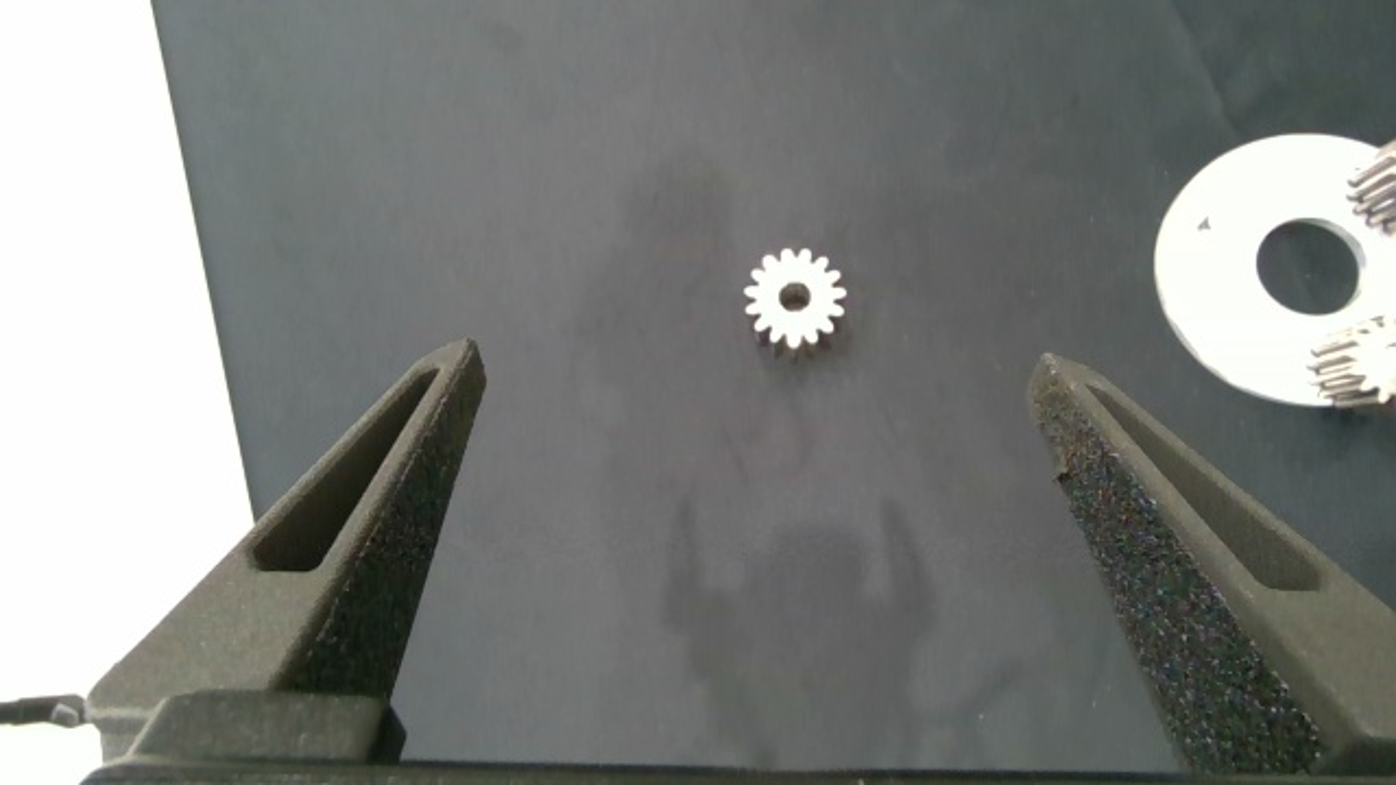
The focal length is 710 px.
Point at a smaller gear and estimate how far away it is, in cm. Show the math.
Position in the image: (797, 293)
Opposite edges: (780, 256), (810, 345)
Size in the image = sqrt((810 - 780)**2 + (345 - 256)**2) = 94 px
Actual size ~ 4.9 cm
Depth = focal length * actual size / size in the image = 710 * 4.9 / 94 = 37.0 cm
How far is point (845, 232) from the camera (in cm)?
39.3
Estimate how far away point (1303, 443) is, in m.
0.345
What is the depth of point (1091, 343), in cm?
36.7
